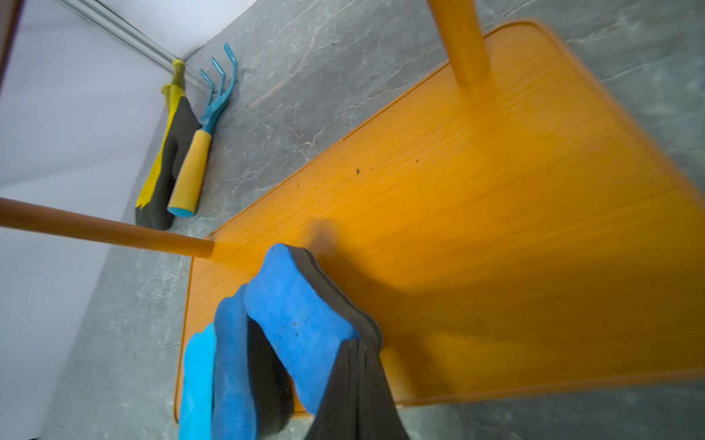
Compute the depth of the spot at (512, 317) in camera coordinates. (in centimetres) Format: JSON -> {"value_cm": 9.0}
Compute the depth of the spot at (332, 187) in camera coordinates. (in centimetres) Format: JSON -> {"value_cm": 16.2}
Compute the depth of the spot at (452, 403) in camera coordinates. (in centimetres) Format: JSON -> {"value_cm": 9.8}
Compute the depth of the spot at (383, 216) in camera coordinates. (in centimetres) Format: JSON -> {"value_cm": 13.3}
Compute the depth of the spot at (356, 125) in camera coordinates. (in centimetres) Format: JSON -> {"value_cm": 17.1}
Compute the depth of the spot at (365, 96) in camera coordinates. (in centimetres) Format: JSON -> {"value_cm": 17.4}
